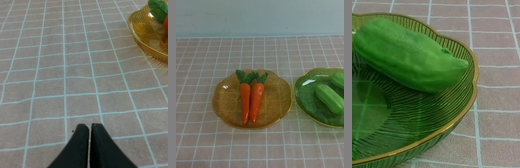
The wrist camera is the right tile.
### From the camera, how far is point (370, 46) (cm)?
About 44.2 centimetres.

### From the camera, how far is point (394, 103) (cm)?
About 42.5 centimetres.

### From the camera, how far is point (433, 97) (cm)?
About 41.6 centimetres.

